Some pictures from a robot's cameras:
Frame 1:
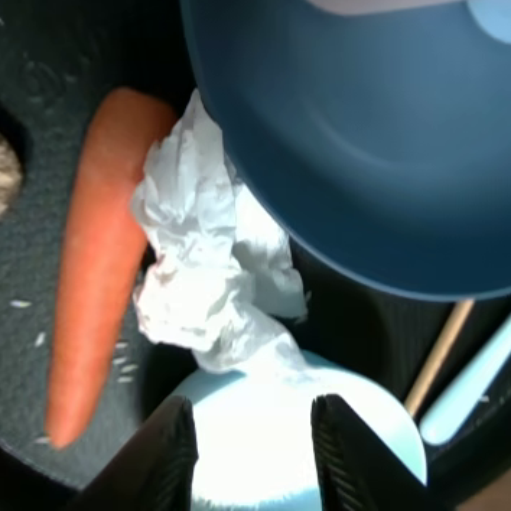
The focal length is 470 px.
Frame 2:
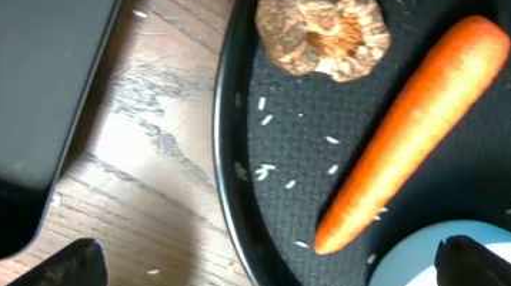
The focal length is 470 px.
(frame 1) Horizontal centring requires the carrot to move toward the right.
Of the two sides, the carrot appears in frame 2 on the right.
